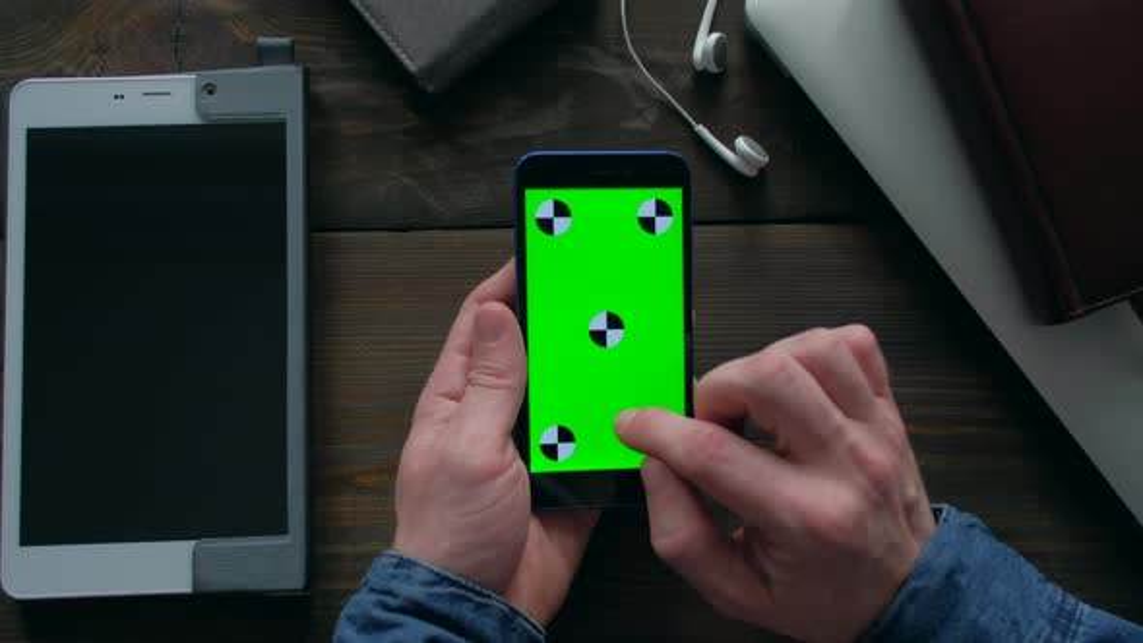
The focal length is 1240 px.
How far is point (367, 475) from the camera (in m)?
0.531
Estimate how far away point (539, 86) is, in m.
0.542
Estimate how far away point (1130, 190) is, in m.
0.477
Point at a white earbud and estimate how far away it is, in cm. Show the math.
Location: (741, 153)
Opposite edges: (696, 132), (766, 165)
Size in the image = √((766 - 696)² + (165 - 132)²) = 77 px
True size ≈ 3.3 cm
Distance from the camera = focal length · true size / size in the image = 1240 · 3.3 / 77 = 53.1 cm
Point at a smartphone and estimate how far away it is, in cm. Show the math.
Location: (601, 314)
Opposite edges: (586, 504), (613, 152)
Size in the image = √((613 - 586)² + (504 - 152)²) = 353 px
True size ≈ 14.1 cm
Distance from the camera = focal length · true size / size in the image = 1240 · 14.1 / 353 = 49.5 cm
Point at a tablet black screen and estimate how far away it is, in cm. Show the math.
Location: (155, 336)
Opposite edges: (148, 537), (163, 126)
Size in the image = √((163 - 148)² + (537 - 126)²) = 411 px
True size ≈ 17.0 cm
Distance from the camera = focal length · true size / size in the image = 1240 · 17.0 / 411 = 51.3 cm
